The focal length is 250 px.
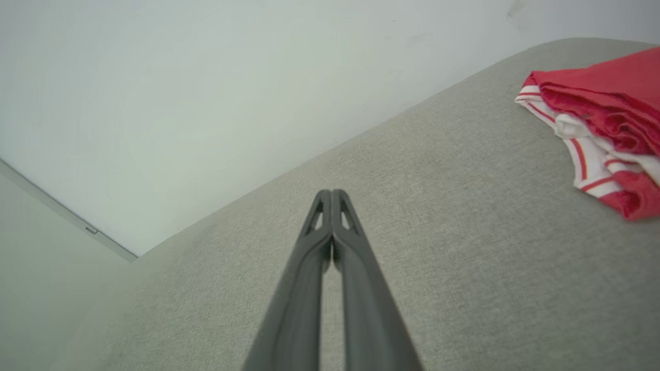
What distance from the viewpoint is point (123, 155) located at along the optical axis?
72.5 cm

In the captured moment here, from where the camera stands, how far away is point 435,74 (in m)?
0.574

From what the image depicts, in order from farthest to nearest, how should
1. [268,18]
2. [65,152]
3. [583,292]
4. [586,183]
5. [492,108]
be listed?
[65,152], [268,18], [492,108], [586,183], [583,292]

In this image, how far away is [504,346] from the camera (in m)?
0.141

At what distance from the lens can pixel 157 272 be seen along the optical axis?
475mm

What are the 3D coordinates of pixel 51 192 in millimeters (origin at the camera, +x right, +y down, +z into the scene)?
(-950, 41, 818)

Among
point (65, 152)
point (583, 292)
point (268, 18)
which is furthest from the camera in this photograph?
point (65, 152)

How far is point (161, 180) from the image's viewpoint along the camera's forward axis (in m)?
0.770

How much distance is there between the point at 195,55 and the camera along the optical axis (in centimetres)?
57.3

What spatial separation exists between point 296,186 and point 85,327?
1.767 feet

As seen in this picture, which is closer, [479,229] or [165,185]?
[479,229]

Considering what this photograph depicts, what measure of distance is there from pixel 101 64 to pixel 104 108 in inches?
4.59

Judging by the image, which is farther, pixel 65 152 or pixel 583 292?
pixel 65 152

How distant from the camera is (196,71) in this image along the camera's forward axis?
23.28 inches

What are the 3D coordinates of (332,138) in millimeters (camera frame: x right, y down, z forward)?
(11, -114, 669)

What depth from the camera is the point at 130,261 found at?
0.971m

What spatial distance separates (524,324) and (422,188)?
0.460 ft

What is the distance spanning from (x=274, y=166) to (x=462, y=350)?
2.098ft

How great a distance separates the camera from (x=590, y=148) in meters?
0.189

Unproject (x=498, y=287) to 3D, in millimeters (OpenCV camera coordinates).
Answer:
(113, 71, 162)

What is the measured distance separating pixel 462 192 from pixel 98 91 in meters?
0.854

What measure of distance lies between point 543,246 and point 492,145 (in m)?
0.124

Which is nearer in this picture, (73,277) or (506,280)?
(506,280)
